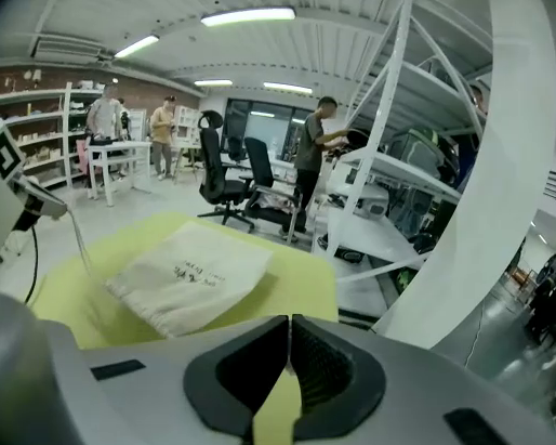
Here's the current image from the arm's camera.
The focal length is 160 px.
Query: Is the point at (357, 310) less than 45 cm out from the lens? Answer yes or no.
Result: no
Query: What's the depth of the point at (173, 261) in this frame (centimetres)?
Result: 32.3 cm
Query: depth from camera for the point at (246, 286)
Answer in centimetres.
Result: 30.5 cm
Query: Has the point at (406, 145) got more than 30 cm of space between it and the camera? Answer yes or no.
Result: yes
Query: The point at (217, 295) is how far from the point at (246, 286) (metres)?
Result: 0.056 m
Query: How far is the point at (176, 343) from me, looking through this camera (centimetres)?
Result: 6.0 cm
